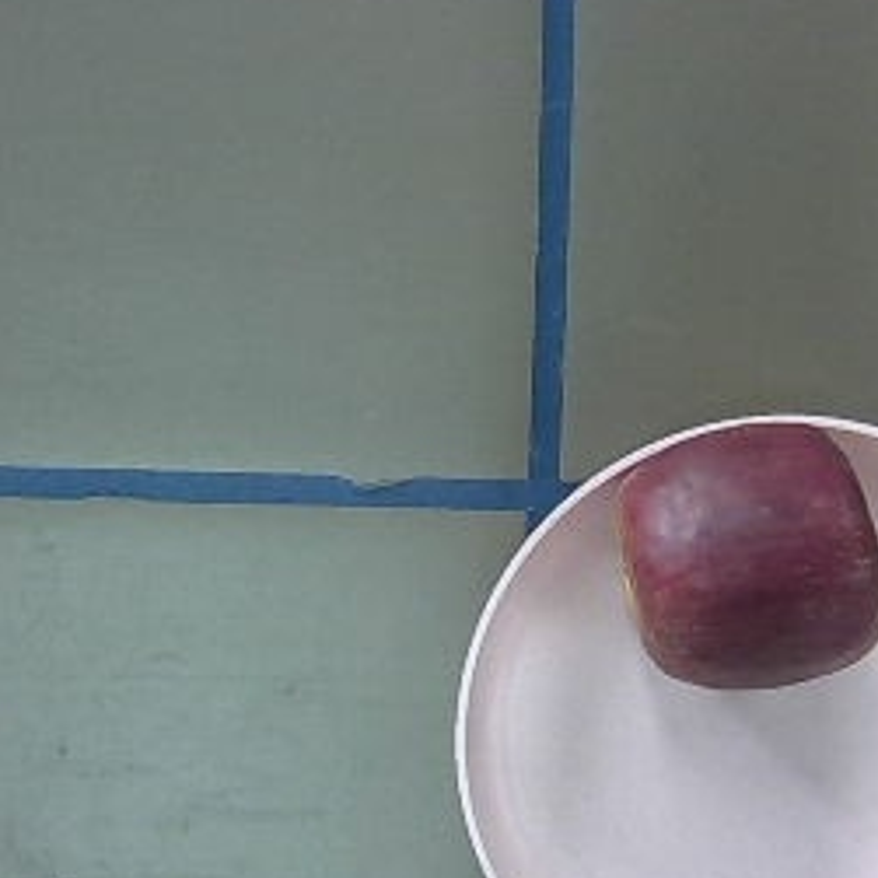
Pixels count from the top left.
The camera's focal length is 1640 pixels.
breadth of the apple @ 743,526	6.9 centimetres
the plate @ 788,869 distance from lens	52.1 centimetres
the apple @ 743,526 distance to camera	44.4 centimetres
